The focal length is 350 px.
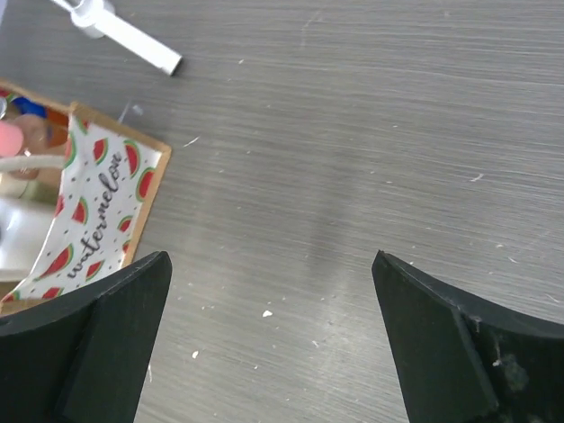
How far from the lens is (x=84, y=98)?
525 millimetres

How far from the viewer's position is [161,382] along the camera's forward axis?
0.43 metres

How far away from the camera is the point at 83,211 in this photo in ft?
1.18

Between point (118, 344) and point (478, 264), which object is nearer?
point (118, 344)

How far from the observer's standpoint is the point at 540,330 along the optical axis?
0.07 m

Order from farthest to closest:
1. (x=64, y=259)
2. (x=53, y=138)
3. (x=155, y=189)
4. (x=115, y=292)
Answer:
(x=155, y=189)
(x=64, y=259)
(x=53, y=138)
(x=115, y=292)

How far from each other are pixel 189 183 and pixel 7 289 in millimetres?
224

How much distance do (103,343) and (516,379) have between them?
0.10 meters

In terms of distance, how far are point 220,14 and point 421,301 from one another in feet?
1.62

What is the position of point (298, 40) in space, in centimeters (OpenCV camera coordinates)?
(2.0, -21.4, 44.4)

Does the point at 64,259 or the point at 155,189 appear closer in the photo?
the point at 64,259

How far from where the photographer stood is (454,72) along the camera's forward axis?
39.0cm

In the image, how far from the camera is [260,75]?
0.45 metres

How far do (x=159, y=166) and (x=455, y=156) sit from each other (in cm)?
36.1

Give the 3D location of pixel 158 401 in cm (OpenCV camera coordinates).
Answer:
(-15.4, 23.8, 43.2)

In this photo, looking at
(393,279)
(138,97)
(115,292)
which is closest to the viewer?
(115,292)

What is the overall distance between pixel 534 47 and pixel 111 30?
1.743 ft

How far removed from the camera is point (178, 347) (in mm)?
434

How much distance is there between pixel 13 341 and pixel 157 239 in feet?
1.36

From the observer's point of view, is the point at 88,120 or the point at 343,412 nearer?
the point at 88,120

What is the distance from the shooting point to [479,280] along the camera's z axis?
357 millimetres

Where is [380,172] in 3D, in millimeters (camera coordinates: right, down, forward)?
(110, -44, 397)

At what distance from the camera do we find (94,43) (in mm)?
534
